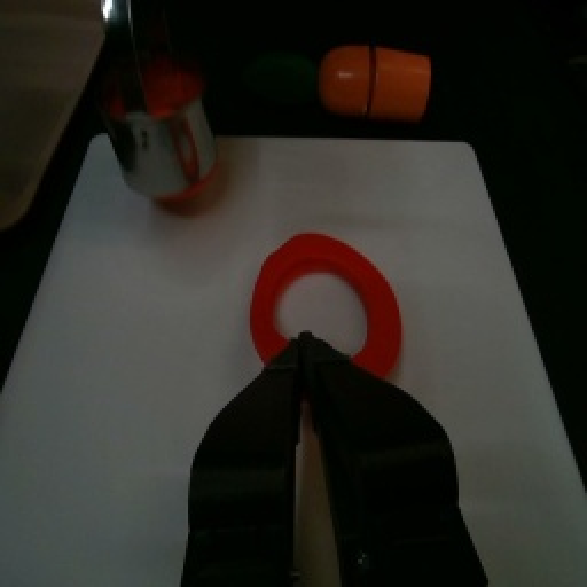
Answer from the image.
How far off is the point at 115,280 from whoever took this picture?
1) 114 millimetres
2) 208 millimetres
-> 2)
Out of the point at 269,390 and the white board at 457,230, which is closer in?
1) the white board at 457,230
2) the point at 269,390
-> 2)
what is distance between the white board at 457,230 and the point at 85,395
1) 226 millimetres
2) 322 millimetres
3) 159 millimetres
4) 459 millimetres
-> 1)
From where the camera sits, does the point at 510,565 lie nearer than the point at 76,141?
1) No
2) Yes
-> 2)
